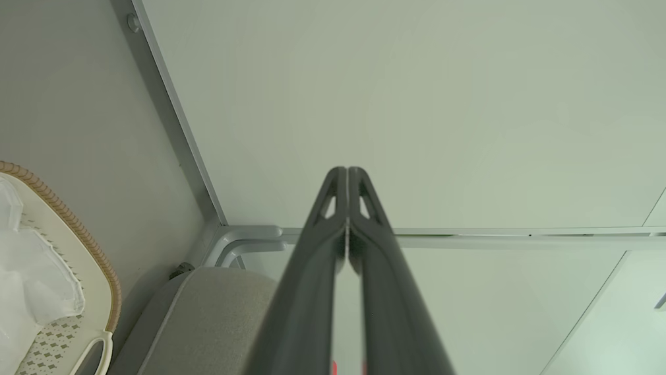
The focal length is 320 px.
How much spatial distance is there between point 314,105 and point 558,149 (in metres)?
0.537

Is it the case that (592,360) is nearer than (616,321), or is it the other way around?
(616,321)

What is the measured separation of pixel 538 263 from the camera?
36.77 inches

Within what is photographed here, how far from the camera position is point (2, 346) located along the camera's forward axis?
0.392 meters

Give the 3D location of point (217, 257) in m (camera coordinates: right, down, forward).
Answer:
(-0.319, 0.192, 0.917)

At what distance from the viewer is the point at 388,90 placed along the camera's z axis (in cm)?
63.3

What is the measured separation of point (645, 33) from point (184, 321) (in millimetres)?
967

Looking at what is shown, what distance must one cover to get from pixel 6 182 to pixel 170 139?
0.497 meters

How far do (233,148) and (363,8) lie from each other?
428mm

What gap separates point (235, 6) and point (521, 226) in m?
0.853

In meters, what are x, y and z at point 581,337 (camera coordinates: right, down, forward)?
(0.900, 0.541, 1.164)

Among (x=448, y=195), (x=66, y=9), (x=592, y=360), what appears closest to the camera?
(x=66, y=9)

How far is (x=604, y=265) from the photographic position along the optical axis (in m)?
0.917

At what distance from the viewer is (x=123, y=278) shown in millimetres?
663

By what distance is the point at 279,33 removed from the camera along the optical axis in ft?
1.899

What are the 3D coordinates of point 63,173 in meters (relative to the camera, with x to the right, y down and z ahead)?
(-0.440, -0.022, 0.520)

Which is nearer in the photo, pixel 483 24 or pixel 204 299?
pixel 483 24

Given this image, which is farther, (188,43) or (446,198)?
(446,198)

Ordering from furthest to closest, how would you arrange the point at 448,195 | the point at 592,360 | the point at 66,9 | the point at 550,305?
the point at 592,360
the point at 550,305
the point at 448,195
the point at 66,9

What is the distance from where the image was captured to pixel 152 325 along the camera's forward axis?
0.629 meters

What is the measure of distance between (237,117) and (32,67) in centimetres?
34.8

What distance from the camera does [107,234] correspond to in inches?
24.36

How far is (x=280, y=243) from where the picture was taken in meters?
0.978
